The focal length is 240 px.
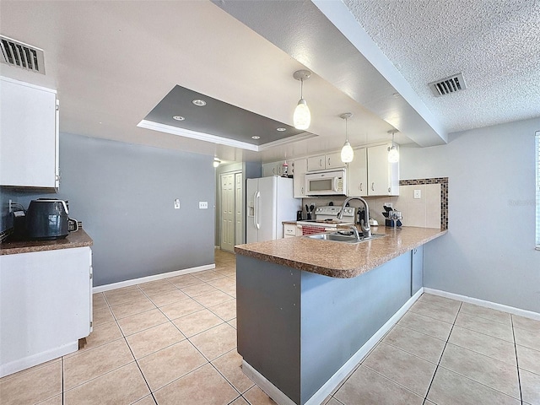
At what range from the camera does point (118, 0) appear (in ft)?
3.34

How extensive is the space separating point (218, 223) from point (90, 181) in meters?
3.36

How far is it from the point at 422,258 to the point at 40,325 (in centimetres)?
408

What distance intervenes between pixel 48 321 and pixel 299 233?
10.5 feet

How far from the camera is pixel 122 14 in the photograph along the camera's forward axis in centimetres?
110

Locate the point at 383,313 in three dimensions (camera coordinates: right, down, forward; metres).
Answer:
(1.05, 1.03, 2.18)

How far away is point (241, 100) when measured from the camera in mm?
2014

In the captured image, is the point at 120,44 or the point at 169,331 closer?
the point at 120,44

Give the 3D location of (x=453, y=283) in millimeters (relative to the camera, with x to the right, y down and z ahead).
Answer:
(2375, 1054, 3049)

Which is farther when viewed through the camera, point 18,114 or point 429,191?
point 429,191

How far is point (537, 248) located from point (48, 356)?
4.63 metres

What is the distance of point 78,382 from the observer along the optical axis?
1.59 metres

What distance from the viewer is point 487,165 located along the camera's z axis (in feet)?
9.14

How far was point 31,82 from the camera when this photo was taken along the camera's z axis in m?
1.75

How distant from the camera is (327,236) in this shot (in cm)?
230

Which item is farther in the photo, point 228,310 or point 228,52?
point 228,310

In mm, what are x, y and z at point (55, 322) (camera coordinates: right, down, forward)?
(-1655, 927, 1815)

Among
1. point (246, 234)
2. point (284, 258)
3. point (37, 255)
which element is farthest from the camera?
point (246, 234)

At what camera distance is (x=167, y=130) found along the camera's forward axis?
9.71 ft

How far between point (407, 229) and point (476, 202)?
829mm

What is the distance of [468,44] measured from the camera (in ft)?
4.43

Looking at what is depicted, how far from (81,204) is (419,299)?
4552 millimetres

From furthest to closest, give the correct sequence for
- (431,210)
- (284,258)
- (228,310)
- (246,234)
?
1. (246,234)
2. (431,210)
3. (228,310)
4. (284,258)
